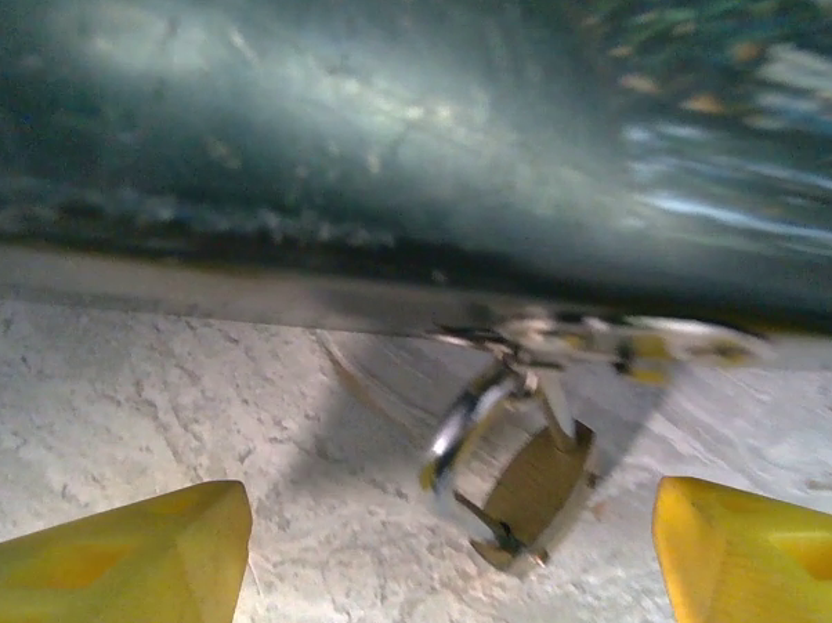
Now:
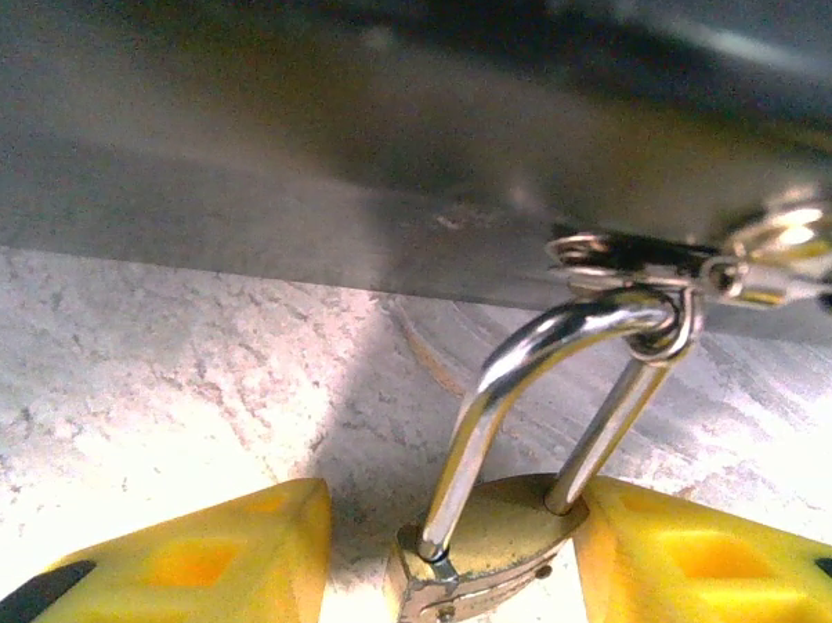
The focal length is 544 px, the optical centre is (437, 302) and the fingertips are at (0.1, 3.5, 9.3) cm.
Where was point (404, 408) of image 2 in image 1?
[327, 425]
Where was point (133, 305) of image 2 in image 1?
[78, 330]
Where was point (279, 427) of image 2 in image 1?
[210, 441]
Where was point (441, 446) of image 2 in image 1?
[362, 461]
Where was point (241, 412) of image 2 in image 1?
[174, 426]
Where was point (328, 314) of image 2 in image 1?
[258, 338]
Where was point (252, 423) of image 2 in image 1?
[184, 436]
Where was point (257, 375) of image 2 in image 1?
[191, 393]
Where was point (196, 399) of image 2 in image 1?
[134, 415]
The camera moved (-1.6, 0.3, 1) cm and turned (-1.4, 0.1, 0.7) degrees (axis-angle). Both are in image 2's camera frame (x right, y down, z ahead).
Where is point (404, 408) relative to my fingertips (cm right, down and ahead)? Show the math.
In image 1: (327, 425)
Lens distortion: small
Corrected for the turn = (327, 425) rotated by (1.4, -0.1, -0.7) degrees = (328, 412)
Disparity in x = 328 - 404 = -76 px
Pixels from centre = 328 - 437 = -109 px
Depth = (focal length · move right - pixels from centre · move ahead) / disparity = (544 · (-1.6) - (-109) · 1) / (-76) = (-870.4 - (-109)) / (-76) = -761.4 / (-76) = 10.0 cm
Right of the camera = (x - centre x) · depth / focal length = (404 - 437) · 10.0 / 544 = -0.6 cm
Down from the camera = (y - centre y) · depth / focal length = (408 - 302) · 10.0 / 544 = 1.9 cm
From the fingertips = (right, down, depth) - fingertips = (-0.6, 1.9, 10.0) - (0.1, 3.5, 9.3) = (-0.7, -1.6, 0.7) cm
Between the fingers? maybe
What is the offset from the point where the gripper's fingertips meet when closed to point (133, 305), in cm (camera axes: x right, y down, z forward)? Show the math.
In image 1: (78, 330)
Lens distortion: small
Corrected for the turn = (78, 330) rotated by (1.4, -0.1, -0.7) degrees = (77, 321)
Disparity in x = 77 - 133 = -56 px
Pixels from centre = 77 - 437 = -360 px
Depth = (focal length · move right - pixels from centre · move ahead) / disparity = (544 · (-1.6) - (-360) · 1) / (-56) = (-870.4 - (-360)) / (-56) = -510.4 / (-56) = 9.1 cm
Right of the camera = (x - centre x) · depth / focal length = (133 - 437) · 9.1 / 544 = -5.1 cm
Down from the camera = (y - centre y) · depth / focal length = (305 - 302) · 9.1 / 544 = 0.1 cm
From the fingertips = (right, down, depth) - fingertips = (-5.1, 0.1, 9.1) - (0.1, 3.5, 9.3) = (-5.2, -3.4, -0.2) cm
Between the fingers? no
